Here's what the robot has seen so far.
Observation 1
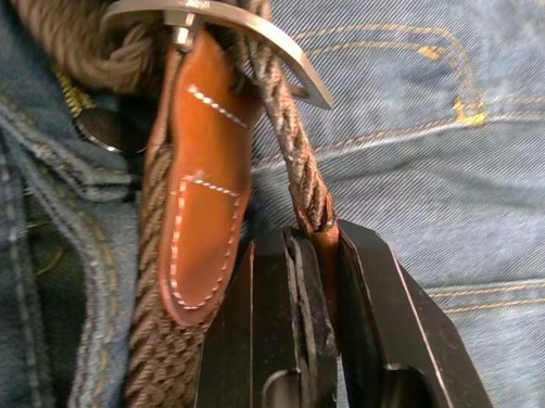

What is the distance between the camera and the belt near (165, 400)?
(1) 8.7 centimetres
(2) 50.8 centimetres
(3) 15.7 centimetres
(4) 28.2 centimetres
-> (1)
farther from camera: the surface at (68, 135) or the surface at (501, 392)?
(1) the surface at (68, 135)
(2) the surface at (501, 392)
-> (2)
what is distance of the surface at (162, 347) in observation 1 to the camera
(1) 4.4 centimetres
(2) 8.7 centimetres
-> (2)
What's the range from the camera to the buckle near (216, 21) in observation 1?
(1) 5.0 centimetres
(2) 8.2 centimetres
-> (2)
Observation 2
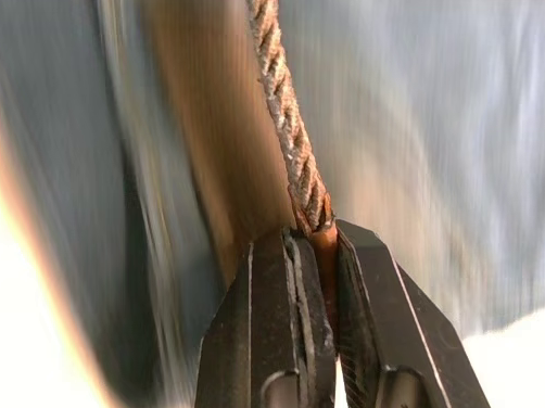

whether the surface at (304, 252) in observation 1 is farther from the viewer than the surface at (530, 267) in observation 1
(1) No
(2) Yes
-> (1)
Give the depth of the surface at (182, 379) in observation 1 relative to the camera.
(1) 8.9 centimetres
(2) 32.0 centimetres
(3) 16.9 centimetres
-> (1)
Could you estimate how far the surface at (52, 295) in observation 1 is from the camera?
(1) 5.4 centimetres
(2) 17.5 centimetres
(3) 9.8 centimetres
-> (3)
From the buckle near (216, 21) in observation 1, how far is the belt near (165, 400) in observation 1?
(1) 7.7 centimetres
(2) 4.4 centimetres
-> (1)
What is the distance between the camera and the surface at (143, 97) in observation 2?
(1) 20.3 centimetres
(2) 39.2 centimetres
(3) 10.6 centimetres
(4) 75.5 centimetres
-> (3)
